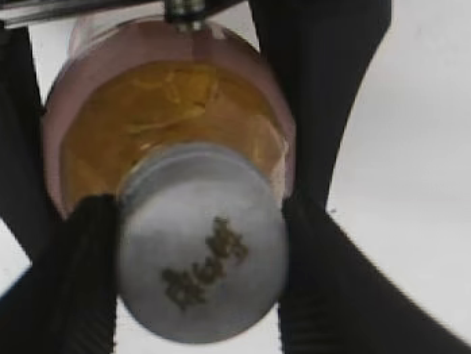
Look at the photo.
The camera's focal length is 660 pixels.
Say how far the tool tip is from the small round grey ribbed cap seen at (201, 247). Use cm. ~1.9 centimetres
